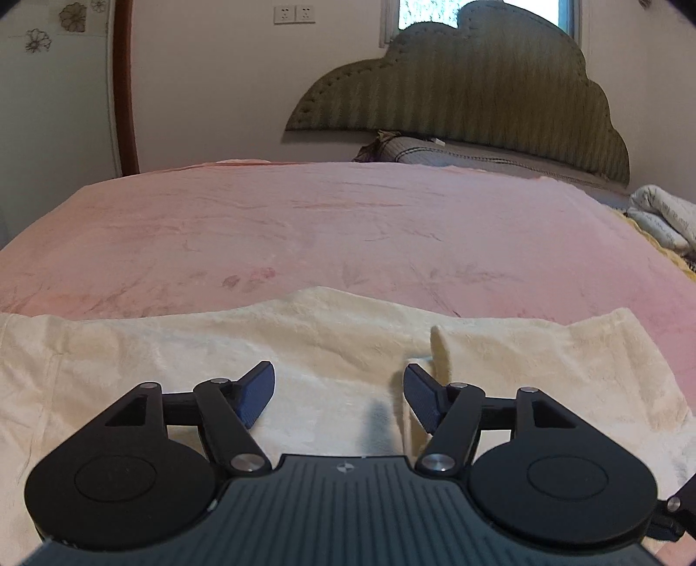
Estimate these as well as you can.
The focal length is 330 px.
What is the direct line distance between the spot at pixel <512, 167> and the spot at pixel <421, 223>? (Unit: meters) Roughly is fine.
0.87 m.
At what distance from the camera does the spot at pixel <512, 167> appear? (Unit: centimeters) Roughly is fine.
99 cm.
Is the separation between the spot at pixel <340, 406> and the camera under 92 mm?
No.
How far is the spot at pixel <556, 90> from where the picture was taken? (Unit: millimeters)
1109 mm.
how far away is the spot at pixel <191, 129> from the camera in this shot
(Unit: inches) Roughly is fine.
45 in.
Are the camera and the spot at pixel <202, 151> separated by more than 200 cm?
No.
